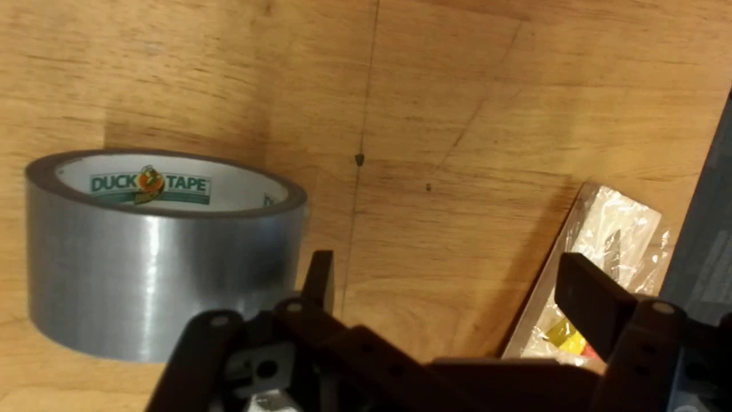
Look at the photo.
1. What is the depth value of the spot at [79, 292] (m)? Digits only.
0.123
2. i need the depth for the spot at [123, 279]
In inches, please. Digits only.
4.8
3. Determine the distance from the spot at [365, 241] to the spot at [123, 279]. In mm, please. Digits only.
130
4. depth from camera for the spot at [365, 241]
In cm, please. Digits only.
23.2
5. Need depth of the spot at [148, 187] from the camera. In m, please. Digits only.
0.177
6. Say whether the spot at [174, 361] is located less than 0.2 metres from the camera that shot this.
yes
